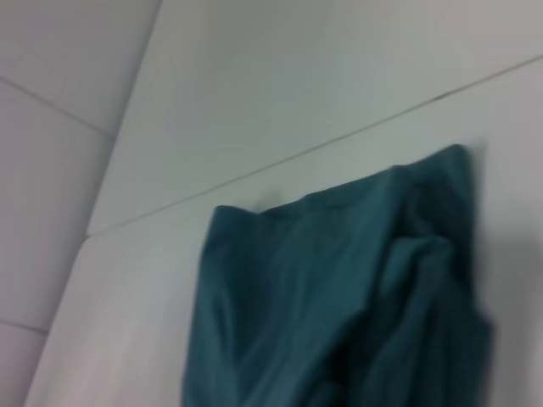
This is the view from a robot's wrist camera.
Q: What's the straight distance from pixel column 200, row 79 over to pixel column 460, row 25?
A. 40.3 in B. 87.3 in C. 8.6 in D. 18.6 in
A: D. 18.6 in
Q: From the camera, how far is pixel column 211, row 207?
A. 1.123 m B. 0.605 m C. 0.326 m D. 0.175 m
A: B. 0.605 m
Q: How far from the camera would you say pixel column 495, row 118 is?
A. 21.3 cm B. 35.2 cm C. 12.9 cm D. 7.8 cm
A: B. 35.2 cm
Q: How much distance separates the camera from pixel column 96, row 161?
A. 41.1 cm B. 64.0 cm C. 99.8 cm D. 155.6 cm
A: C. 99.8 cm
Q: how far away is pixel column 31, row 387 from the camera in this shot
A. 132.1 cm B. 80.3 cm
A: B. 80.3 cm
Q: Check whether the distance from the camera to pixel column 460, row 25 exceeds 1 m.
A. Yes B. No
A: B. No
